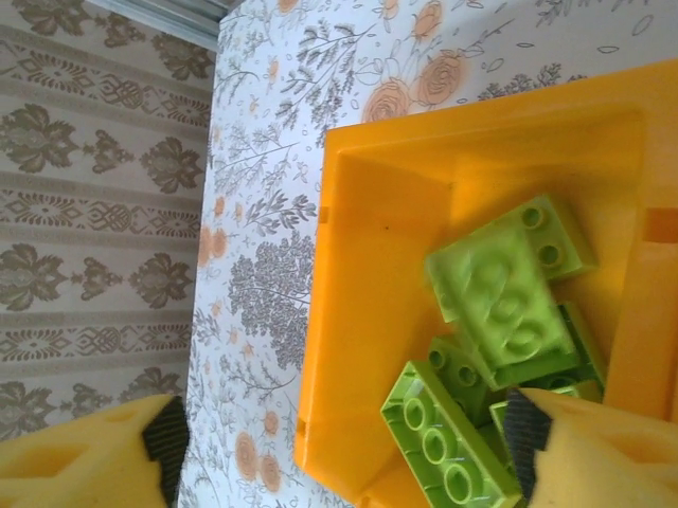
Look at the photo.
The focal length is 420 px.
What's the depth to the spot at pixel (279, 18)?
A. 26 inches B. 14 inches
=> B
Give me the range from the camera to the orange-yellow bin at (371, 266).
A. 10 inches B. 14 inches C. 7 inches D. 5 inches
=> C
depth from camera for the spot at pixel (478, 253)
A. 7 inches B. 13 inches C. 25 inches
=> A
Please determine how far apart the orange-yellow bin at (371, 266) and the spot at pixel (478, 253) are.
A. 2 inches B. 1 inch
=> A
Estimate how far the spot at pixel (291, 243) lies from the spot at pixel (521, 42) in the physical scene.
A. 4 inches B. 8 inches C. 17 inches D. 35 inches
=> B
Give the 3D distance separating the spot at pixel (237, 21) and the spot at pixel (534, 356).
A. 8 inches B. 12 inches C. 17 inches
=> C
